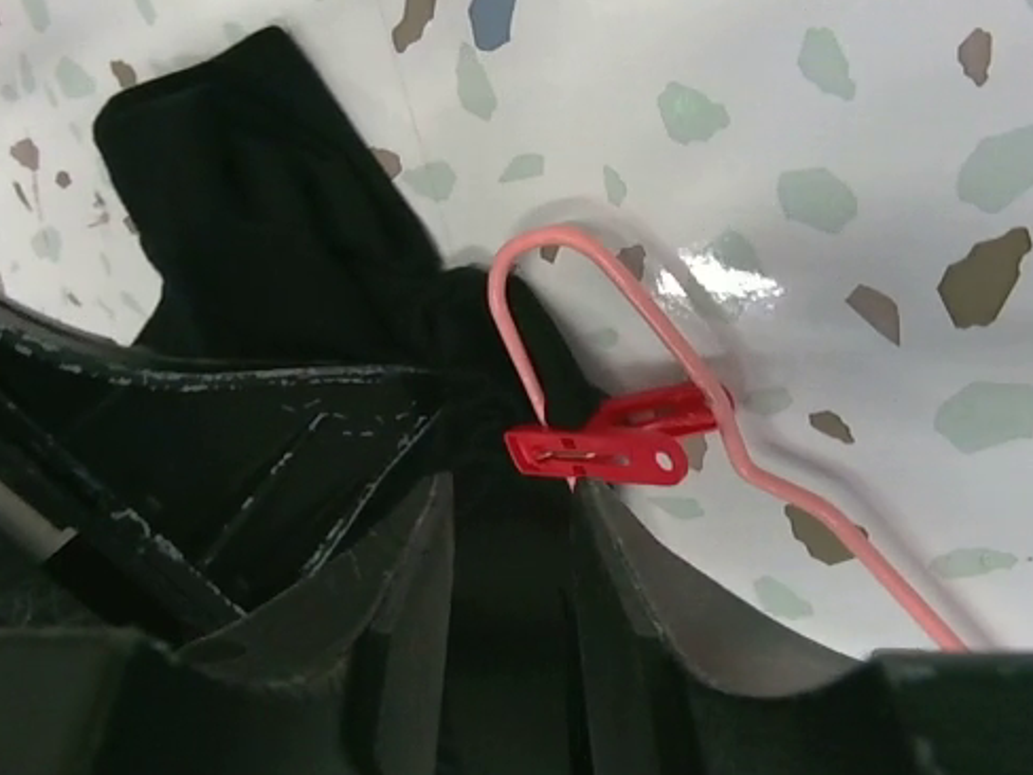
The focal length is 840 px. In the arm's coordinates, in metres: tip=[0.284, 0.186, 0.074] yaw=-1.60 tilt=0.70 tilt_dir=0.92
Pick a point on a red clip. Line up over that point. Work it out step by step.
Red clip: pixel (625, 445)
Spot straight below the gripper: (669, 365)
Offset right in the picture ≈ 0.000 m
Offset up in the picture ≈ -0.012 m
Picture right, in the arm's axes = (cos(yaw), sin(yaw)) = (cos(-1.60), sin(-1.60)) = (-0.029, -1.000)
Picture up, in the arm's axes = (-sin(yaw), cos(yaw)) = (1.000, -0.029)
Move = offset right × picture right + offset up × picture up = 0.000 × (-0.029, -1.000) + (-0.012) × (1.000, -0.029) = (-0.012, 0.000) m
Goal = tip + move = (0.284, 0.186) + (-0.012, 0.000) = (0.272, 0.186) m
Length of the move = √((-0.012)² + 0.000²) = 0.012 m
Lined up already (within 0.02 m)? 0.012 < 0.02, so yes
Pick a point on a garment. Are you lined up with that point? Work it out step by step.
Garment: pixel (293, 257)
Spot straight below the gripper: (669, 365)
Offset right in the picture ≈ -0.100 m
Offset up in the picture ≈ 0.013 m
Picture right, in the arm's axes = (cos(yaw), sin(yaw)) = (cos(-1.60), sin(-1.60)) = (-0.029, -1.000)
Picture up, in the arm's axes = (-sin(yaw), cos(yaw)) = (1.000, -0.029)
Move = offset right × picture right + offset up × picture up = -0.100 × (-0.029, -1.000) + 0.013 × (1.000, -0.029) = (0.016, 0.100) m
Goal = tip + move = (0.284, 0.186) + (0.016, 0.100) = (0.300, 0.286) m
Length of the move = √(0.016² + 0.100²) = 0.101 m
Lined up (within 0.02 m)? 0.101 ≥ 0.02, so no
